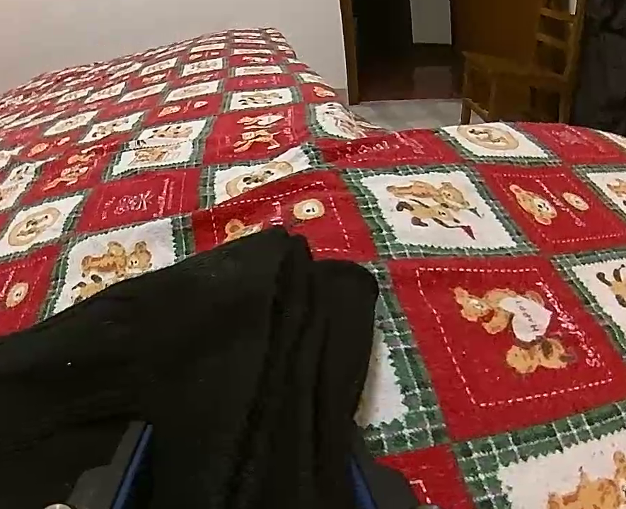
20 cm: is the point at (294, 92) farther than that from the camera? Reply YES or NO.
YES
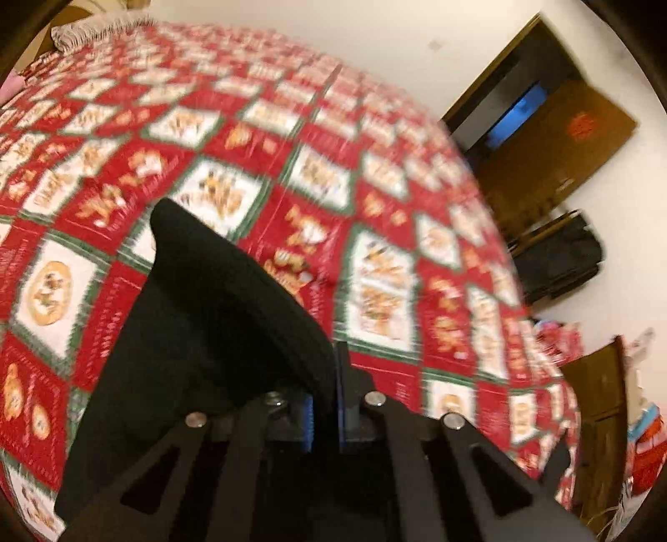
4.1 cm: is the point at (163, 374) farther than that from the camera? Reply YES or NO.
YES
